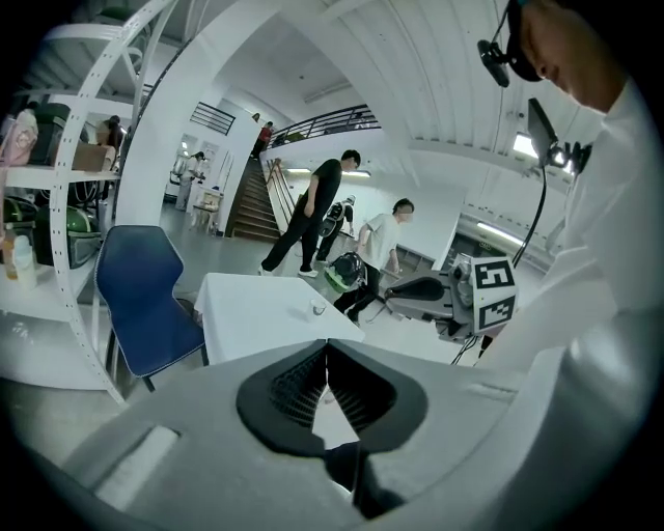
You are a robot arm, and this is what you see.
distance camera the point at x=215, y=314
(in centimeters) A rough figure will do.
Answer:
48cm
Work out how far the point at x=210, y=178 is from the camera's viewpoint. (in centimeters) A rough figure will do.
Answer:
335cm
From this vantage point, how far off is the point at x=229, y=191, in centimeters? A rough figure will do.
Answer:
245cm
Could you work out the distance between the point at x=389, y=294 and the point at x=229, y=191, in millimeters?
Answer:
3250mm
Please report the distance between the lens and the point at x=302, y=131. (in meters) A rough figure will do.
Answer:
3.85m
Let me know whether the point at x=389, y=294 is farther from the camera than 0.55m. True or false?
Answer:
false
